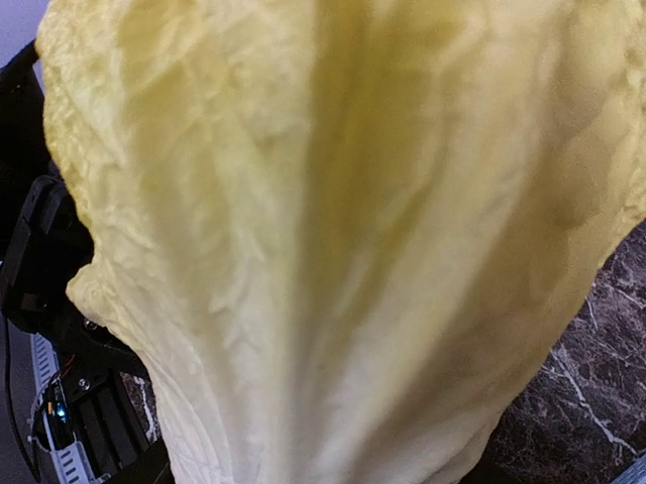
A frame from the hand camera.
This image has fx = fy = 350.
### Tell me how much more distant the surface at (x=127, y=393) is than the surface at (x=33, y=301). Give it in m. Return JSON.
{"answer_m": 0.204}

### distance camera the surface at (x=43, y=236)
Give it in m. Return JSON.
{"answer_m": 0.104}

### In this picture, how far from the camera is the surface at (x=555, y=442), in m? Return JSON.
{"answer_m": 0.222}

